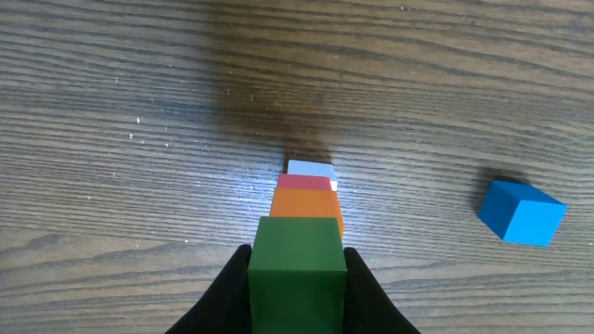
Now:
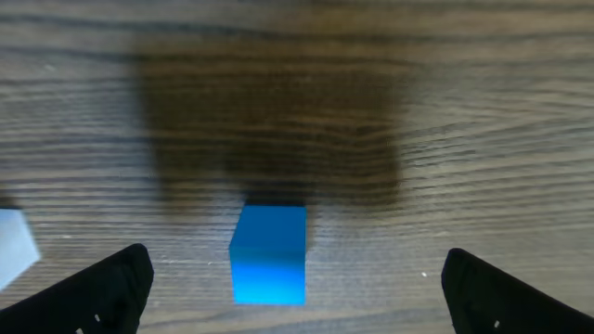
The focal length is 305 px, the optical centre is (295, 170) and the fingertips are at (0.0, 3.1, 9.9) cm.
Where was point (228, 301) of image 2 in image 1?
[446, 253]
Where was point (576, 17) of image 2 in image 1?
out of view
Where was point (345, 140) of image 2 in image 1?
[576, 142]
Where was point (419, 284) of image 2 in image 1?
[584, 251]
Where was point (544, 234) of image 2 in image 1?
out of view
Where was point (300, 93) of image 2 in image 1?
[562, 109]
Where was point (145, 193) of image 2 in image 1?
[429, 164]
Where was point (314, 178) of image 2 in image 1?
[547, 166]
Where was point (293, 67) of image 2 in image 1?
[565, 93]
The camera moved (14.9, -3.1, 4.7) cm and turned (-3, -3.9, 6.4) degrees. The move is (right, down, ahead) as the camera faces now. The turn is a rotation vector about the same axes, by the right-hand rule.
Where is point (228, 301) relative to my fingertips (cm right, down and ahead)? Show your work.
Match in image 1: (446, 253)
Lens distortion: small
Without the rotation = (446, 253) rotated by (3, 3.9, -6.4) degrees = (479, 220)
Disparity in x = 479 - 228 = 251 px
Pixels from centre = 479 - 295 = 184 px
Depth = (focal length * move right - pixels from centre * move ahead) / disparity = (305 * 14.9 - 184 * 4.7) / 251 = (4544.5 - 864.8) / 251 = 3679.7 / 251 = 14.7 cm
Right of the camera = (x - centre x) * depth / focal length = (228 - 295) * 14.7 / 305 = -3.2 cm
Down from the camera = (y - centre y) * depth / focal length = (301 - 170) * 14.7 / 305 = 6.3 cm
Offset = (right, down, depth) - fingertips = (-3.2, 6.3, 14.7) - (0.0, 3.1, 9.9) = (-3.2, 3.2, 4.8) cm
Between the fingers? no
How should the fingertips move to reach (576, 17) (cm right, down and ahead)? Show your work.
Match in image 1: out of view, so can't triangulate
Estimated depth: about 9.3 cm
Right of the camera = (x - centre x) * depth / focal length = (576 - 295) * 9.3 / 305 = 8.6 cm
Down from the camera = (y - centre y) * depth / focal length = (17 - 170) * 9.3 / 305 = -4.7 cm
Offset = (right, down, depth) - fingertips = (8.6, -4.7, 9.3) - (0.0, 3.1, 9.9) = (8.6, -7.8, -0.6) cm
Between the fingers? no
